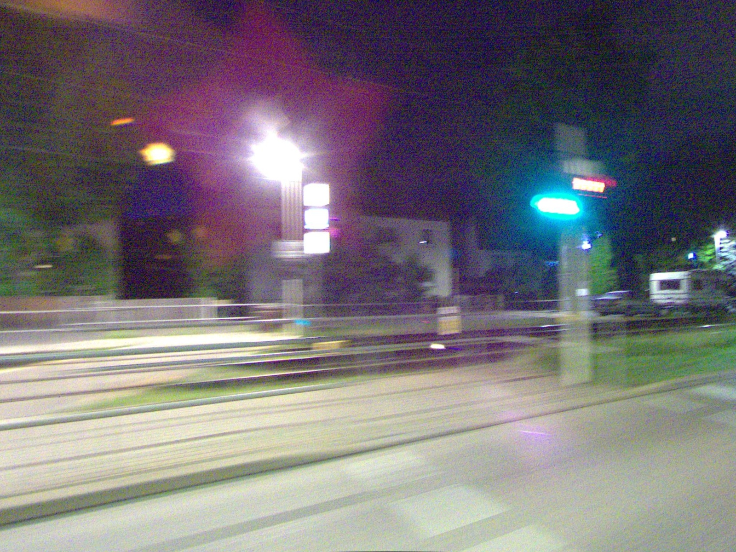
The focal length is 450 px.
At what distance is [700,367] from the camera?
22.8 ft

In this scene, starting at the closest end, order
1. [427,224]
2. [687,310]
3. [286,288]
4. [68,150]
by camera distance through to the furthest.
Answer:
[68,150] → [687,310] → [286,288] → [427,224]

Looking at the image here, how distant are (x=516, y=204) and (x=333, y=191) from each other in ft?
47.6

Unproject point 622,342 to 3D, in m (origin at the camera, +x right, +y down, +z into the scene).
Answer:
(5.46, 1.37, 9.42)

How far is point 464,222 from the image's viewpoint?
42.9 metres

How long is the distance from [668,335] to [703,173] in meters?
39.0

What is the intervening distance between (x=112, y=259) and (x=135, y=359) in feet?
43.8

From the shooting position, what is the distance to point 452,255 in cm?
4451

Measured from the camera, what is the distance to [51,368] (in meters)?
7.85

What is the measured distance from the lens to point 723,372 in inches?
278

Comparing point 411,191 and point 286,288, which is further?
point 411,191

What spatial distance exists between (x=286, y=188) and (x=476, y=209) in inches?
780

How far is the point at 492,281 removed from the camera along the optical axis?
138 ft

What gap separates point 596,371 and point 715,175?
44.4 m

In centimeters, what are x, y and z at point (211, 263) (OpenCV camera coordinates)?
(-727, -57, 2160)

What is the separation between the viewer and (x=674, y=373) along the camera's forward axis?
646cm

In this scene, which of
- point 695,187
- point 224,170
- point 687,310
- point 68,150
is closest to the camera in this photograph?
point 224,170

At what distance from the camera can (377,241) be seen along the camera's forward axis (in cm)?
3228

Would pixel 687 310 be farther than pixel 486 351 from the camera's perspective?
Yes

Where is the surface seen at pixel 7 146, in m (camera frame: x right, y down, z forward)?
(-12.05, -4.15, 15.88)

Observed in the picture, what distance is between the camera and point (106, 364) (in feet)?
27.2

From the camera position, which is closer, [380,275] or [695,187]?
[380,275]

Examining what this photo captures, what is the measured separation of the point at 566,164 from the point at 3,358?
1142 cm
